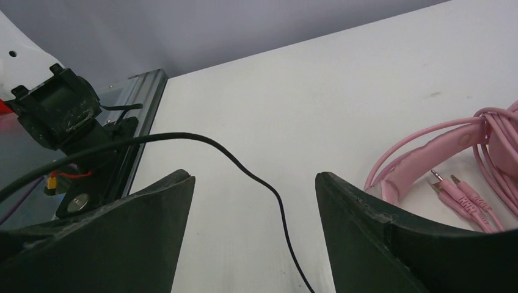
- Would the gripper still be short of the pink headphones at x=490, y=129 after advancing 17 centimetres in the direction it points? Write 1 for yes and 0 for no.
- 0
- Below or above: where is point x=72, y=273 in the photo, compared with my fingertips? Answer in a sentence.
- In the photo, point x=72, y=273 is below the fingertips.
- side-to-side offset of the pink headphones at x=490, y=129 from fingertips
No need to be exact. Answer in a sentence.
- The lateral shift required before the jaws line up with the pink headphones at x=490, y=129 is 20 centimetres right.
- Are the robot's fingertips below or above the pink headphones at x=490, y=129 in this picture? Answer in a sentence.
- The robot's fingertips appear below the pink headphones at x=490, y=129 in the picture.
